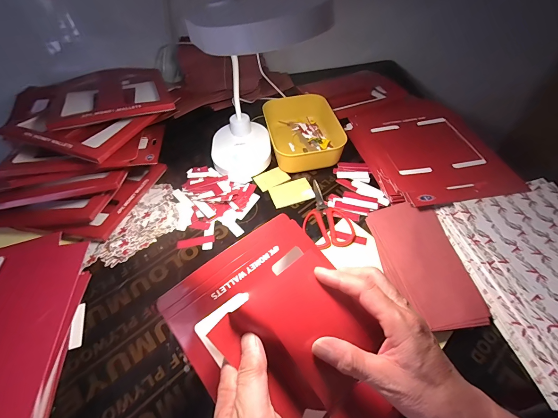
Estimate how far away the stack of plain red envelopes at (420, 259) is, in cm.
41.3
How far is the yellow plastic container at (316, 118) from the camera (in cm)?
58.9
